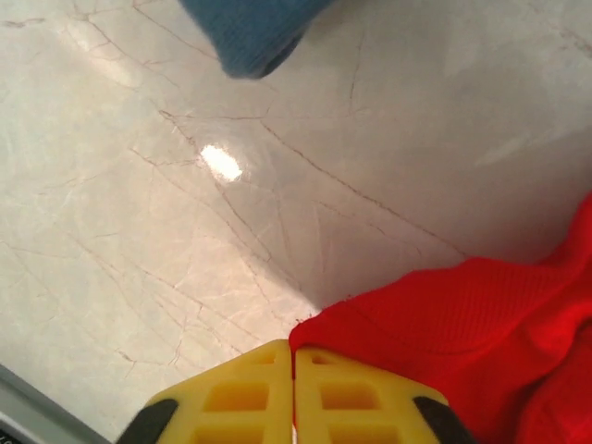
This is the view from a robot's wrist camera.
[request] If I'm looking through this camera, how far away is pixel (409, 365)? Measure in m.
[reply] 0.080
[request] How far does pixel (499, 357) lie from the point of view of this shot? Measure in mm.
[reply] 84
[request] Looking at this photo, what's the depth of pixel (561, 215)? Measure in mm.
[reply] 84
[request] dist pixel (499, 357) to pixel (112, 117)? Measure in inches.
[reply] 4.5
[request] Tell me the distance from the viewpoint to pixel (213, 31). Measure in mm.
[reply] 51
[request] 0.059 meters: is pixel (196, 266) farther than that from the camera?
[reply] yes
